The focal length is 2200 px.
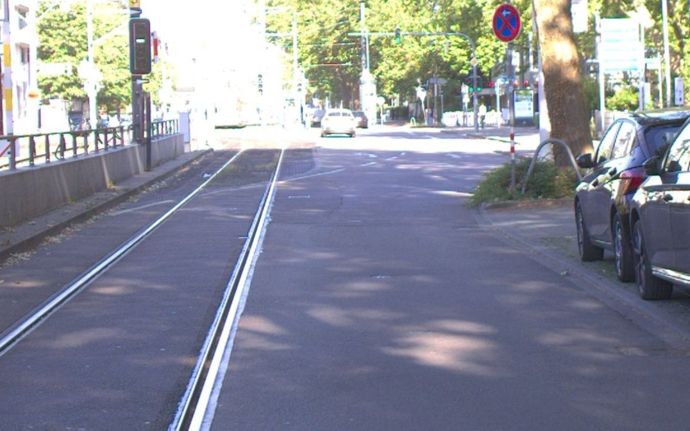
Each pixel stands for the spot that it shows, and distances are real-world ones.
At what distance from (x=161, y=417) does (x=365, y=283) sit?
25.7 ft

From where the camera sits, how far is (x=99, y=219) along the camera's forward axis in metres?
28.6

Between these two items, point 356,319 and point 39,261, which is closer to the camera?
point 356,319

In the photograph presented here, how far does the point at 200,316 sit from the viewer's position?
1565 cm

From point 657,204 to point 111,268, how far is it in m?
6.01

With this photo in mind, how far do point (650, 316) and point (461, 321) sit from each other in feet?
4.58

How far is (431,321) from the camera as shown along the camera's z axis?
15297 millimetres

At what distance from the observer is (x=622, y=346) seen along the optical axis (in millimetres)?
13836

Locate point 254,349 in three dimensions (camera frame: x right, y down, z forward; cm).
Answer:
(-55, 81, 1346)

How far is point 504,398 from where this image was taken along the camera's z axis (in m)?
11.2

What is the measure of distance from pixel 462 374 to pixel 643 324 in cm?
293

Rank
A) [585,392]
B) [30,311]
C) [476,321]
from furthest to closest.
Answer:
[30,311]
[476,321]
[585,392]

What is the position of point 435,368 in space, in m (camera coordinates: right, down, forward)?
(0.52, 0.86, 12.56)

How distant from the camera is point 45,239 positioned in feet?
79.3

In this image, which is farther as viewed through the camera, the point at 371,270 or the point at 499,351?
the point at 371,270

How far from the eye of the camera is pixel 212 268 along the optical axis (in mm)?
20242

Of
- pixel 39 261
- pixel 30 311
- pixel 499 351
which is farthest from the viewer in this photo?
pixel 39 261

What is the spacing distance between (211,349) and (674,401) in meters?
3.60

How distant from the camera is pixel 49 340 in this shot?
14150 millimetres

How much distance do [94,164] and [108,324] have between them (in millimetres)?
20549

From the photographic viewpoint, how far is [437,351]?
13.4 meters

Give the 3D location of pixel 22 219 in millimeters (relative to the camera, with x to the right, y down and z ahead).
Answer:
(-3867, 42, 26276)

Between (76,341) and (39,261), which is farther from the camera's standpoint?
(39,261)
